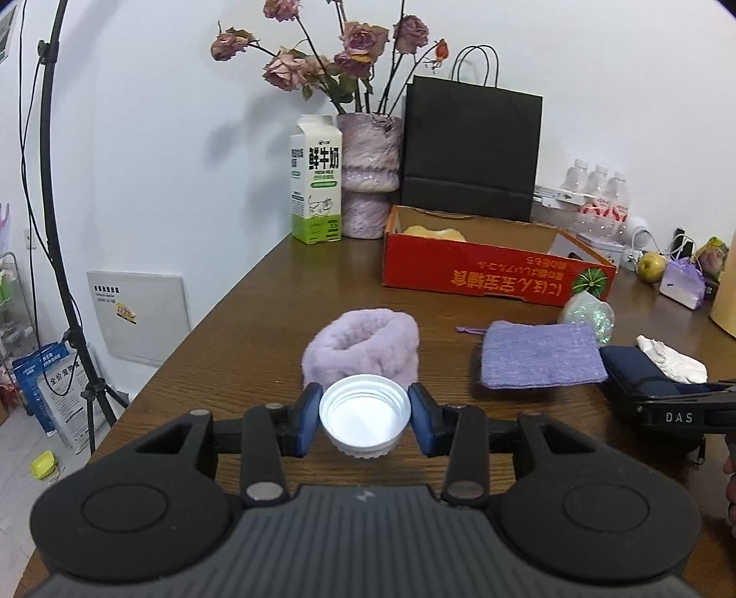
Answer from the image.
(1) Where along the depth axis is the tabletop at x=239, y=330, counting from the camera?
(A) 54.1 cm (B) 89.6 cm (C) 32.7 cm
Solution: (C)
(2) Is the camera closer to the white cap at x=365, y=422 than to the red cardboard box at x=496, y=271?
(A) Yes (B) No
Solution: (A)
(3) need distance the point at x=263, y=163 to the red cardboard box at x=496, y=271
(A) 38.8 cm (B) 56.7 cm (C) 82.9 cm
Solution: (B)
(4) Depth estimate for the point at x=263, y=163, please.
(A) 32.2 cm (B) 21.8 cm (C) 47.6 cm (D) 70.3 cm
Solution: (D)
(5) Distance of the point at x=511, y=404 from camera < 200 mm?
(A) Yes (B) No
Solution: (B)
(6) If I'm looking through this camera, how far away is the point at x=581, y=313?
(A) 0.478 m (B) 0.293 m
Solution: (B)
